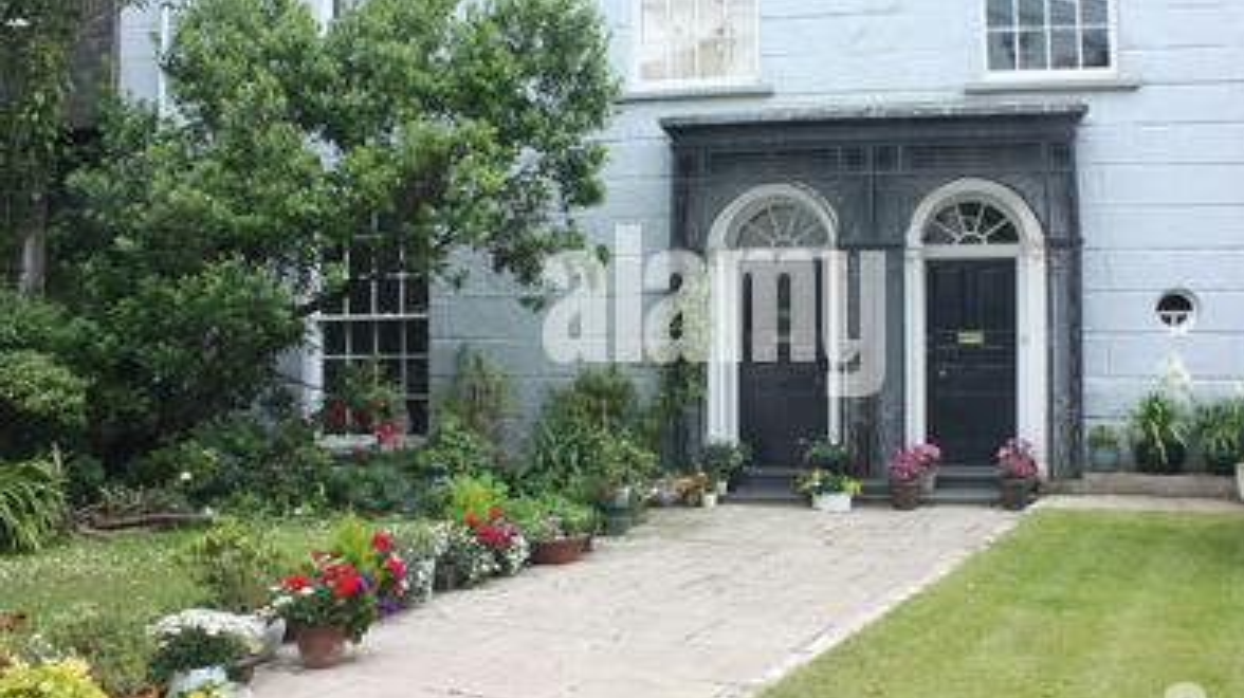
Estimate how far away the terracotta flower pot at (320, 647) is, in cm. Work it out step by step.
Edge pixels: (295, 640), (345, 640)
Physical size ≈ 25.6 cm
Size in pixels = 345 - 295 = 50 px
Focal length ≈ 1300 px
Distance = focal length * physical size / size in pixels = 1300 * 25.6 / 50 = 665.6 cm
